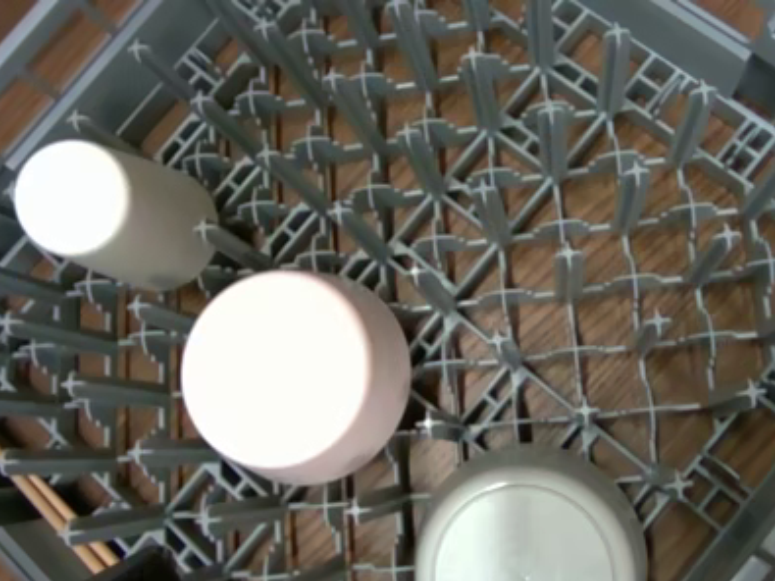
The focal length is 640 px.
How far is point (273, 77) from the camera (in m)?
0.427
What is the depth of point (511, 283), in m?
0.390
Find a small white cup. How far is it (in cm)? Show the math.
Location: (110, 209)
Endpoints: (94, 269), (137, 157)
Size in the image = √((137 − 94)² + (269 − 157)²) = 120 px
Physical size ≈ 6.1 cm
Depth = focal length × physical size ÷ size in the image = 640 × 6.1 ÷ 120 = 32.5 cm
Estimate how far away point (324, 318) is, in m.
0.312
